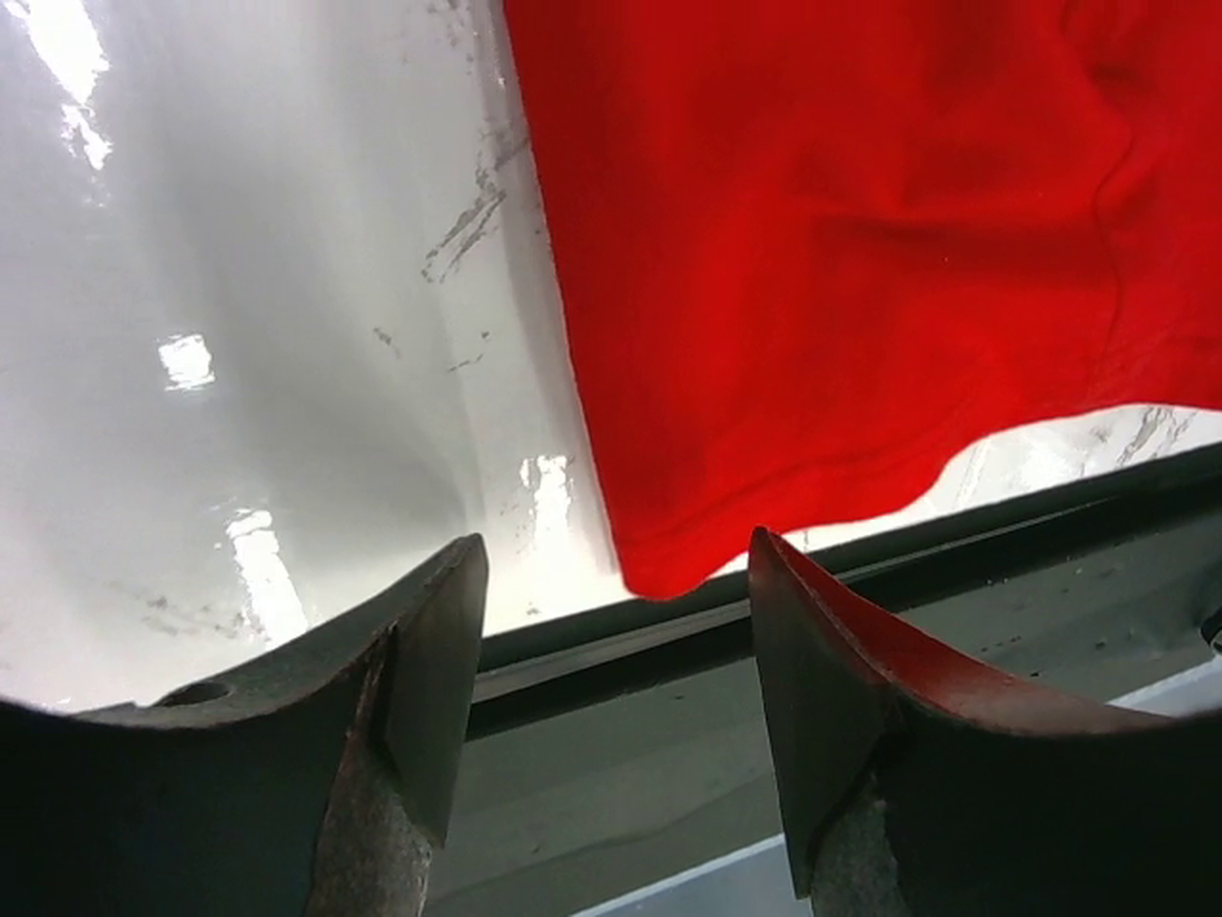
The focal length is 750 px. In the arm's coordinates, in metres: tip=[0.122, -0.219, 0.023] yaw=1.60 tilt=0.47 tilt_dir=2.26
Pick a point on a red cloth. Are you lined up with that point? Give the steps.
Red cloth: at (863, 237)
Going straight down, the gripper lands at: (585, 507)
Gap right in the picture ≈ 0.056 m
Gap up in the picture ≈ 0.054 m
Picture right, in the arm's axes = (cos(yaw), sin(yaw)) = (cos(1.60), sin(1.60)) = (-0.029, 1.000)
Picture up, in the arm's axes = (-sin(yaw), cos(yaw)) = (-1.000, -0.029)
Move = gap right × picture right + gap up × picture up = 0.056 × (-0.029, 1.000) + 0.054 × (-1.000, -0.029) = (-0.056, 0.054) m
Goal = tip + move = (0.122, -0.219) + (-0.056, 0.054) = (0.066, -0.165) m
Length of the move = √((-0.056)² + 0.054²) = 0.078 m
Lined up (within 0.02 m)? 0.078 ≥ 0.02, so no
